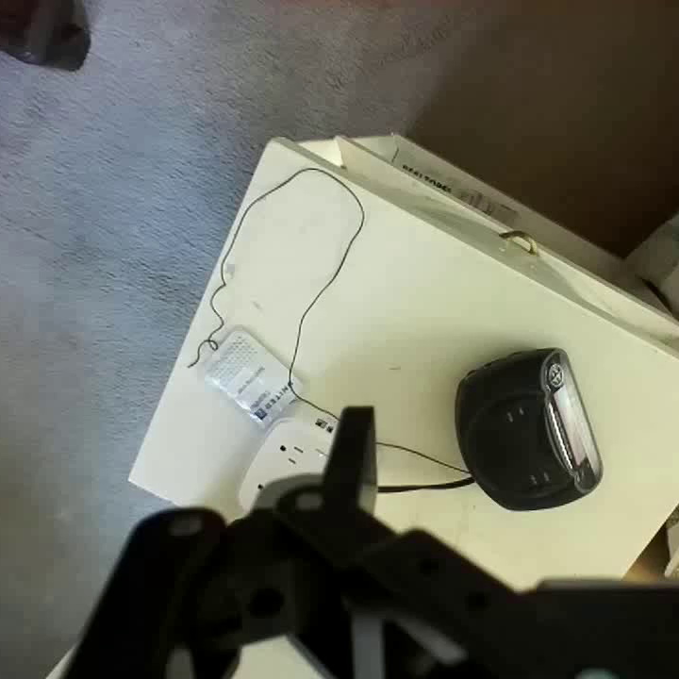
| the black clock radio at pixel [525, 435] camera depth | 0.554 metres |
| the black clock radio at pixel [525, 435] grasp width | 0.108 metres |
